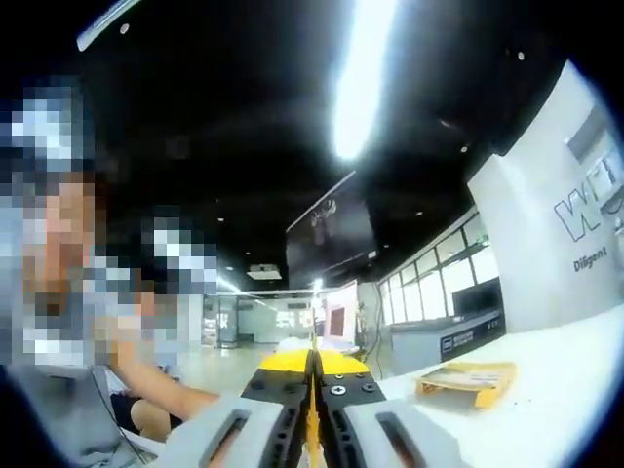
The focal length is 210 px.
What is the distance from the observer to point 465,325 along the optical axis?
173.5 centimetres

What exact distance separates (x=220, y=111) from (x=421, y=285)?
17.435ft

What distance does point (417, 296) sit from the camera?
482.3 cm

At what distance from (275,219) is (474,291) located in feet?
11.787

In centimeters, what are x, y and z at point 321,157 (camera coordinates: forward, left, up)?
(215.7, -8.1, 109.3)

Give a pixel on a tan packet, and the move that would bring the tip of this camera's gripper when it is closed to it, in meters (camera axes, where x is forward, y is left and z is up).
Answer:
[468,378], offset (0.161, -0.322, -0.215)

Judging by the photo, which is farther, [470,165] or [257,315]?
[257,315]

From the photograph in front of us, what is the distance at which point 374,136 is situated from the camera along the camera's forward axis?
187.7 cm

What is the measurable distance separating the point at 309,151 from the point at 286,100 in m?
0.684

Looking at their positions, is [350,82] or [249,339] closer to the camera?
[350,82]

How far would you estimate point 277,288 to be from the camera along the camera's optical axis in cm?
527.8

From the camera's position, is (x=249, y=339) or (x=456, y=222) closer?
(x=456, y=222)

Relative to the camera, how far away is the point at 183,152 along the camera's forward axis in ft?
5.970

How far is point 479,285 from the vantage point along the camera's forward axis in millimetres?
2595

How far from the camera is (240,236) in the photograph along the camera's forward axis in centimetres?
356.7

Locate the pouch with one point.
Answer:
(312, 434)

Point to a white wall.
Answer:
[556,244]

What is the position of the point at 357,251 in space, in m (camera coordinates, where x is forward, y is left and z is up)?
(0.690, -0.146, 0.009)

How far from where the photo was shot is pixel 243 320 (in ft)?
15.865

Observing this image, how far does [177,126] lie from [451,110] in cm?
285.1
